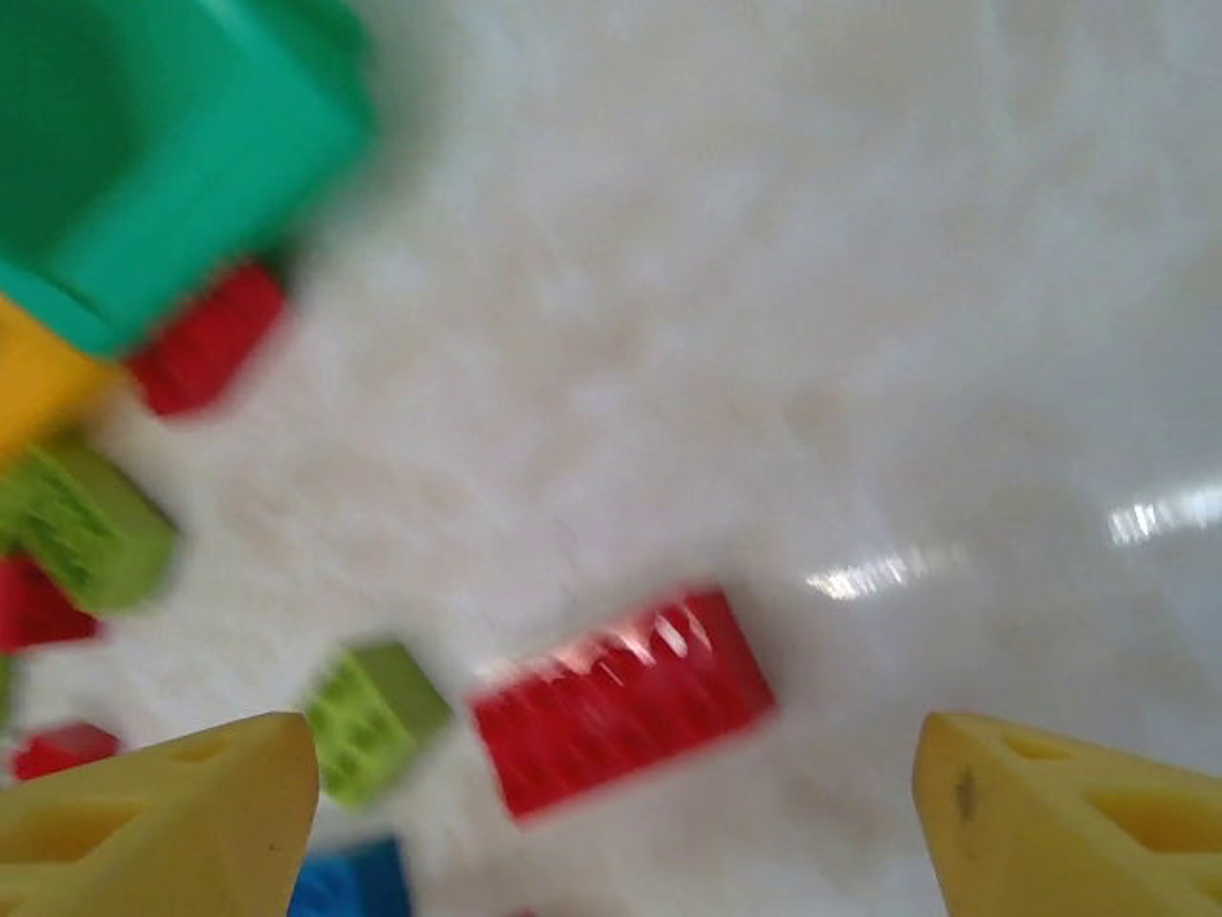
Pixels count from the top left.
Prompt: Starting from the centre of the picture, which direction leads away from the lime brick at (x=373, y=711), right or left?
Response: right

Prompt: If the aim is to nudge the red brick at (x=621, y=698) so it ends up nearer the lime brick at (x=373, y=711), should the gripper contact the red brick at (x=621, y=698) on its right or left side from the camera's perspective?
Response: right

